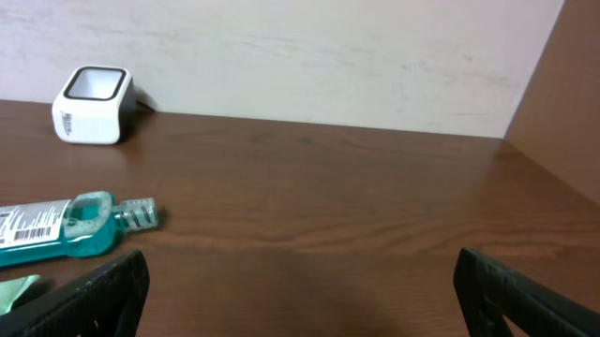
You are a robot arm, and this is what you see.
The pale green soft packet @ [23, 282] lies roughly 255mm from the fingertips.
Along the gripper's pointing direction, the bottle @ [76, 227] lies ahead of the fingertips by 144mm.
To be in line with the bottle @ [76, 227], the fingertips should slide 194mm to the left.
